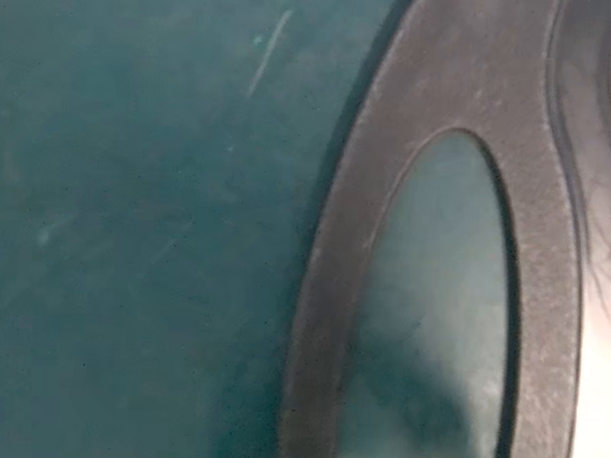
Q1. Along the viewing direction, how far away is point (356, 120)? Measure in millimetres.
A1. 92 mm

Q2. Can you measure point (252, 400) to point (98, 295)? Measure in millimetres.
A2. 31 mm

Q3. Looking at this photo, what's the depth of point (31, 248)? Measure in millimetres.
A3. 101 mm

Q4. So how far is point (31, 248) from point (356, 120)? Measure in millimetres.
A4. 58 mm

